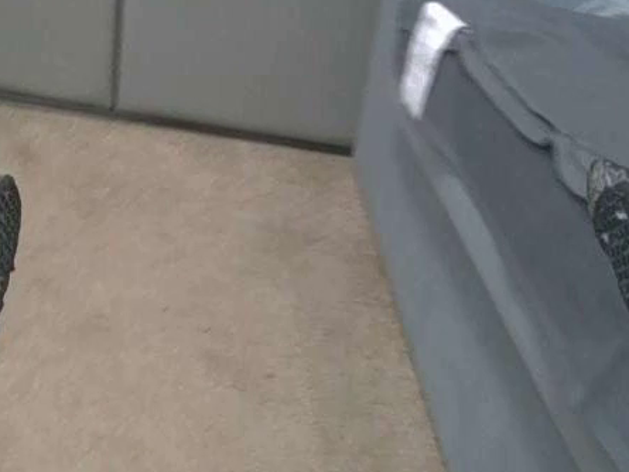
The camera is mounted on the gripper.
Q: How far back from the lens is the point at column 156, row 81 in cm? Digits only.
A: 111.1
Q: Report the point-to-point distance between the point at column 265, row 171 and the point at column 156, row 81. Give it in cm. Digits only.
A: 21.5
Q: How far away from the viewer does the point at column 560, row 205 sit in cm? Digits only.
A: 52.1
Q: Which sits closer to the camera, the point at column 38, row 260 or the point at column 132, row 69, in this frame?
A: point at column 38, row 260
Q: How far does the camera sit from the point at column 265, row 171 in cm? Digits only.
A: 110.7
